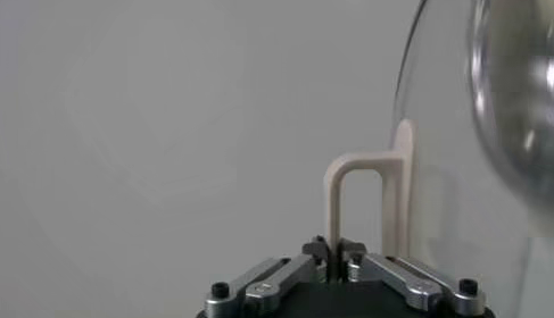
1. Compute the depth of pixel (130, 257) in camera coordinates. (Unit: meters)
0.587 m
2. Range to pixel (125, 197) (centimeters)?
57.2 cm
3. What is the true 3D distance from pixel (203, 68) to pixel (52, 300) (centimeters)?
42.6 cm
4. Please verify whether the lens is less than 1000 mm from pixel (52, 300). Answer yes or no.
Yes
